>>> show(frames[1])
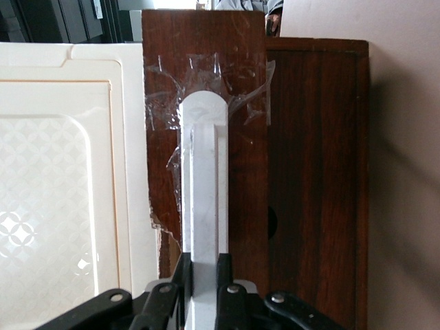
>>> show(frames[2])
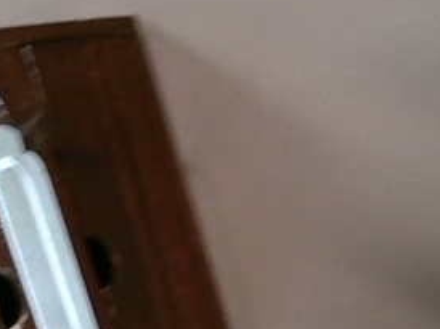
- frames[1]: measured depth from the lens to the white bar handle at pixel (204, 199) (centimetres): 13
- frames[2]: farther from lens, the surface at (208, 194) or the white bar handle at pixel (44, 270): surface at (208, 194)
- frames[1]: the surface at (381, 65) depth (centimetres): 25
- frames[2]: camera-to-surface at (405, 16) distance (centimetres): 39
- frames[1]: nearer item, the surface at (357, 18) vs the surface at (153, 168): surface at (153, 168)
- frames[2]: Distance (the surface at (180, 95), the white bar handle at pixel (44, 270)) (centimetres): 19
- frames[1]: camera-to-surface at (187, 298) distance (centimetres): 14
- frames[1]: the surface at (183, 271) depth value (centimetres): 13
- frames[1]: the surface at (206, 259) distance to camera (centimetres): 13
